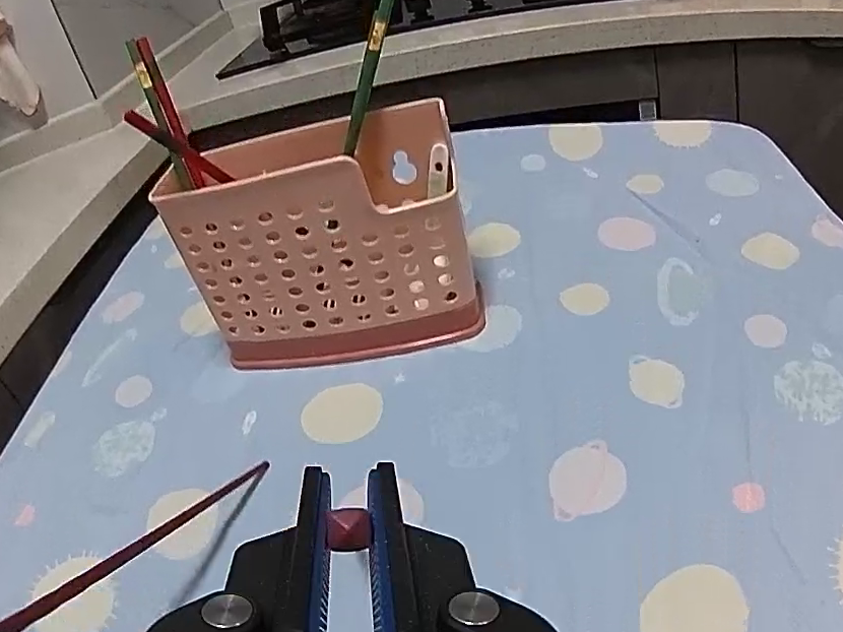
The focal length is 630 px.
Operator: Is the pink perforated utensil holder at 322,257 or is the dotted blue cloth at 700,431 the farther one from the camera?
Robot: the pink perforated utensil holder
Operator: What's the minimum gripper opening that fits around the pink perforated utensil holder at 322,257?
Robot: 0.179 m
